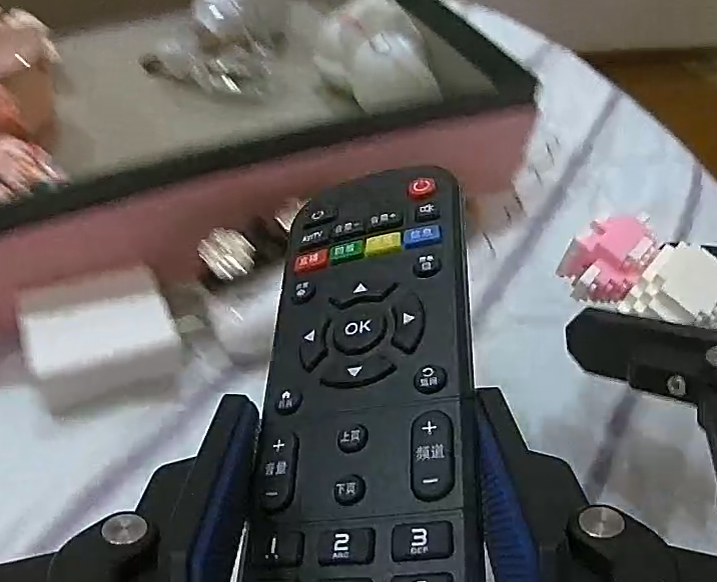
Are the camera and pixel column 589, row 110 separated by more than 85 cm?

no

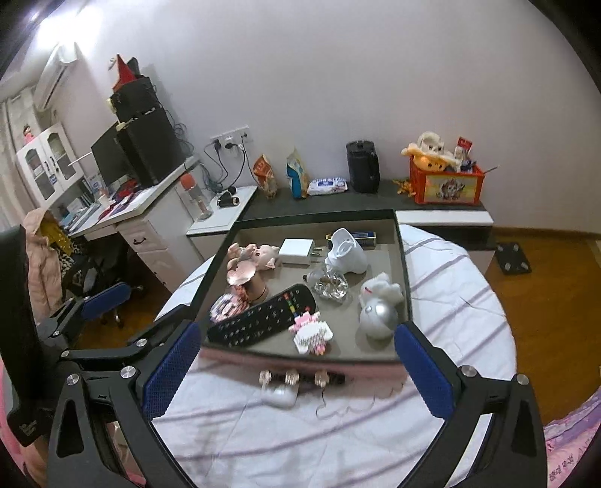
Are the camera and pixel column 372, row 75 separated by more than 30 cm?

yes

